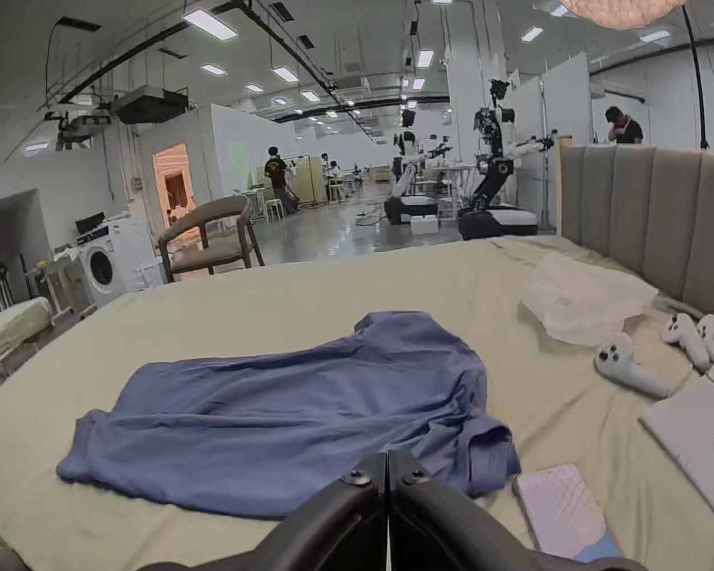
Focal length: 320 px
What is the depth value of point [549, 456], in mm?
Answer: Around 271 mm
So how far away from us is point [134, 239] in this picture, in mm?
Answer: Around 2771 mm
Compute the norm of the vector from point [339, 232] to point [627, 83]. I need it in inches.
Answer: Around 382.2 in
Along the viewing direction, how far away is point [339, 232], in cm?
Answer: Around 450.7 cm
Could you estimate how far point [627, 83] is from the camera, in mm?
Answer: Around 5895 mm
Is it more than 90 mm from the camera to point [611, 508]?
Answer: Yes
